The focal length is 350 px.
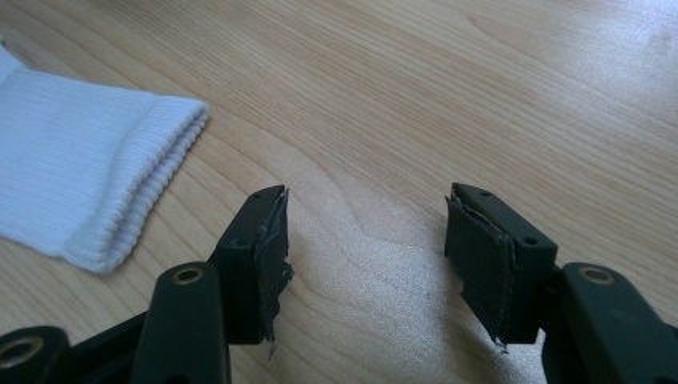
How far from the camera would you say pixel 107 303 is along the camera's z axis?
0.112 metres

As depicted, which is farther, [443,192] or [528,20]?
[528,20]

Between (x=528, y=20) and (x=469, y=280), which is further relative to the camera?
(x=528, y=20)

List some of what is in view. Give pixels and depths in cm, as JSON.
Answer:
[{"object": "ribbed cuff", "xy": [80, 175], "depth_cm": 13.2}]

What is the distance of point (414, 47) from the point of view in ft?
0.493

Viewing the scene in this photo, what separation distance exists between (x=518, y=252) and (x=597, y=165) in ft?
0.254

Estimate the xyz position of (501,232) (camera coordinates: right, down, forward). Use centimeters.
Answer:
(3.3, 0.8, 7.1)

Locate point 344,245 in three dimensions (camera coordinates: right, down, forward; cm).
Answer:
(0.2, 1.8, 11.3)

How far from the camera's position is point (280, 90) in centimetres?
14.6

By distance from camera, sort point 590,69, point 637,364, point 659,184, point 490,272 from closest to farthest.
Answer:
point 637,364
point 490,272
point 659,184
point 590,69

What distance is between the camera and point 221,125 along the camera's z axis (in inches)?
5.53

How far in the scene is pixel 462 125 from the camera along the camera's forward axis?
0.426ft

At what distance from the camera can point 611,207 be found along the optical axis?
0.365ft

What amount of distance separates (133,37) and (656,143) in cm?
22.5

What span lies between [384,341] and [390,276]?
0.062 feet

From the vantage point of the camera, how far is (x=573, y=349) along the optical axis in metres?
0.061

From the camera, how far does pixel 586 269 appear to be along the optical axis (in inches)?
2.54

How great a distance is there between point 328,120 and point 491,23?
0.087 meters
